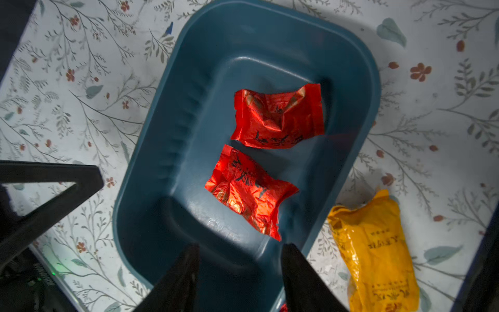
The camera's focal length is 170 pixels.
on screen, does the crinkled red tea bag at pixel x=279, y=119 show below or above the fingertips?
above

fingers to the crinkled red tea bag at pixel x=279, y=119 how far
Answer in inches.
4.3 inches

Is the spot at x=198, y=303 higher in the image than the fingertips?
no

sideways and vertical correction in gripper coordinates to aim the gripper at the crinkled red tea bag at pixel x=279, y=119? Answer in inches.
right 1.3 inches and up 1.6 inches

